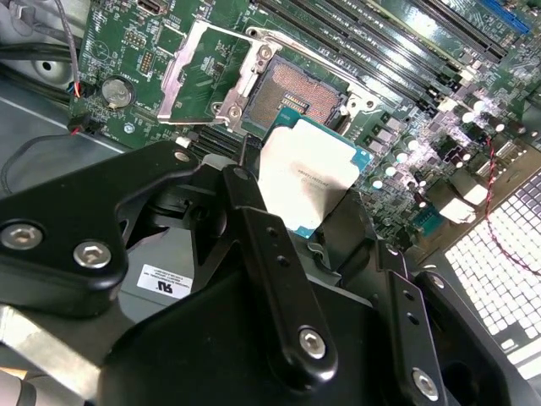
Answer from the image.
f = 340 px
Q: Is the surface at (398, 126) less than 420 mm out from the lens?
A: yep
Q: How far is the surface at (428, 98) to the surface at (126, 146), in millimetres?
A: 229
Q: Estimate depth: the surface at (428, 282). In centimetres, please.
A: 11.1
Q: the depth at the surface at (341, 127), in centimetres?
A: 24.8
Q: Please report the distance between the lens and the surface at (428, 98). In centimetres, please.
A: 23.3
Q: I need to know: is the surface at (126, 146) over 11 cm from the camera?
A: yep
